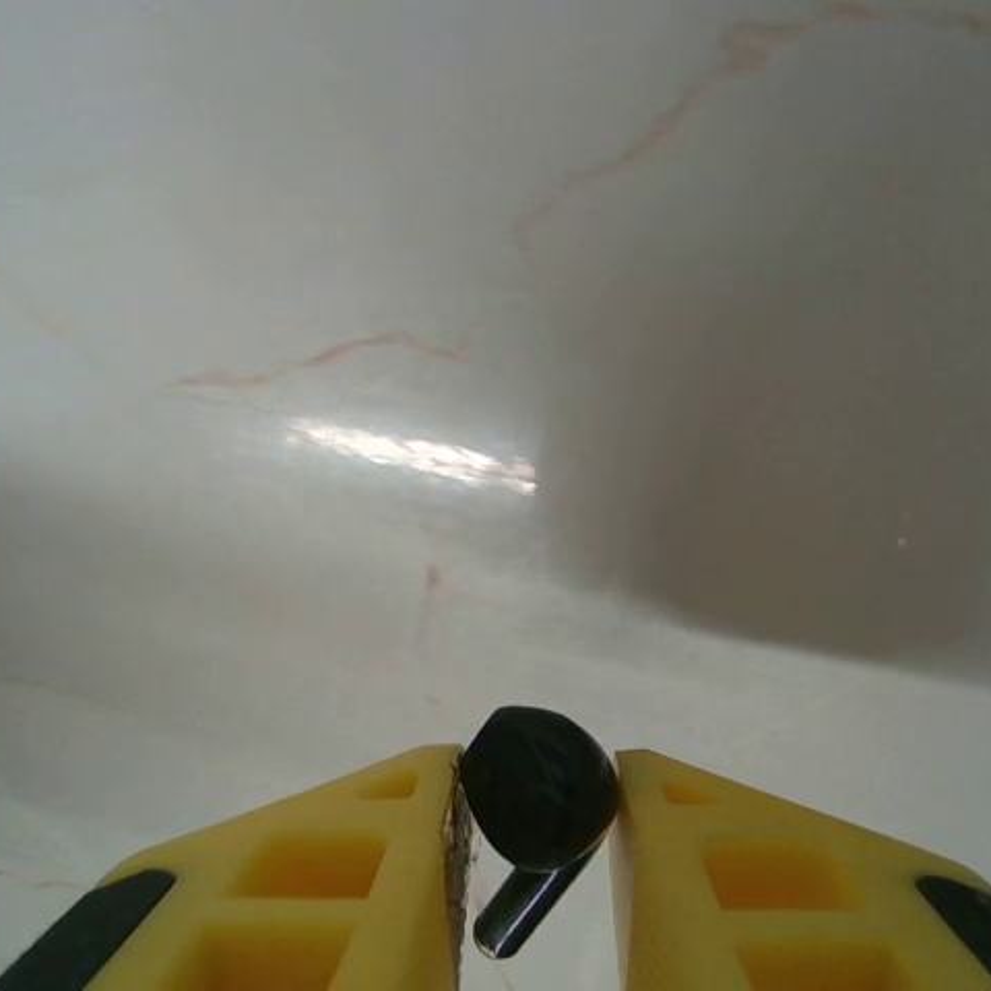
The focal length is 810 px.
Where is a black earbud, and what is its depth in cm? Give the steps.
Pixel: (537, 785)
Edge pixels: (483, 834), (613, 823)
Apparent size = √((613 - 483)² + (834 - 823)²) = 130 px
Actual size ≈ 1.3 cm
Distance = focal length · actual size / apparent size = 810 · 1.3 / 130 = 8.1 cm
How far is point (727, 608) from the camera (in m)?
0.10
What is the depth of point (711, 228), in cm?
8.4
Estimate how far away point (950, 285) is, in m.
0.08
